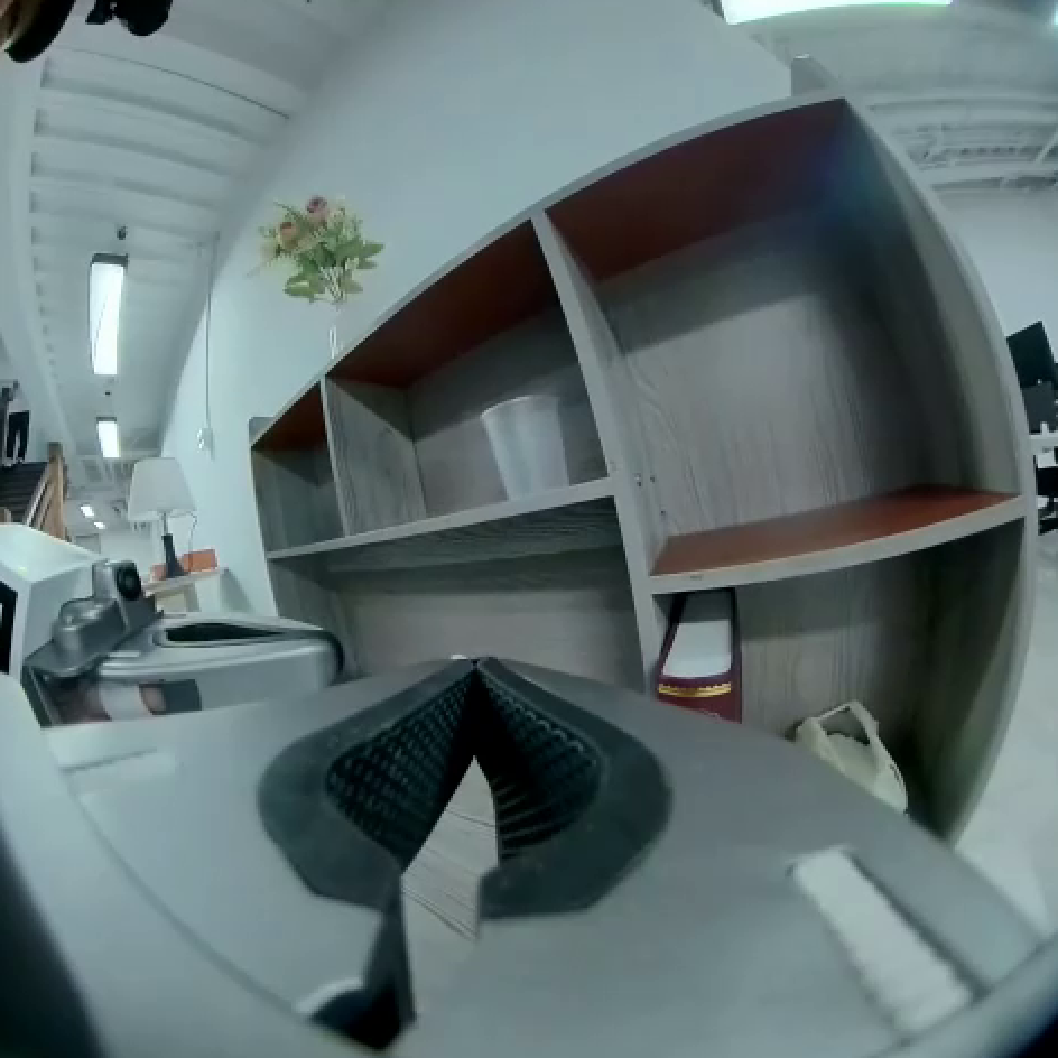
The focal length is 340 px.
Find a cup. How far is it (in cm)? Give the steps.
Location: (525, 444)
Endpoints: (493, 456), (562, 435)
Span in pixels = √((562 − 493)² + (456 − 435)²) = 72 px
Actual span ≈ 5.8 cm
Distance = focal length × actual span ÷ span in pixels = 340 × 5.8 ÷ 72 = 27.4 cm
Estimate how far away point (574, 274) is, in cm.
22.0
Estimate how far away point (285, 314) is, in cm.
76.8
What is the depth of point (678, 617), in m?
0.246
